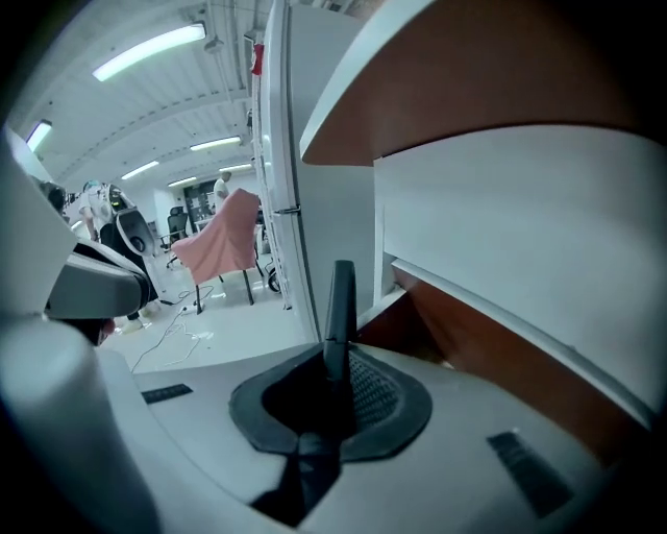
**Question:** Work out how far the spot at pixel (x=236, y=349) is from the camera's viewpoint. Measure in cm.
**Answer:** Looks like 76.9 centimetres.

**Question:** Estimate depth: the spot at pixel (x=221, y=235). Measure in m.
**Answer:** Somewhere near 0.965 metres.

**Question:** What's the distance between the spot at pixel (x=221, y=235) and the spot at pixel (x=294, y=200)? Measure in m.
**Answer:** It's about 0.910 metres.

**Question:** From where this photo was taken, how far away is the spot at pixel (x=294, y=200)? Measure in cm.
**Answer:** 39.4 centimetres or so.

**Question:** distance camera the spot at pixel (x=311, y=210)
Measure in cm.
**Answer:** Looks like 41.9 centimetres.

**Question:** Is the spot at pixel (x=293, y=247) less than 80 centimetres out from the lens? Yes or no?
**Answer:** yes

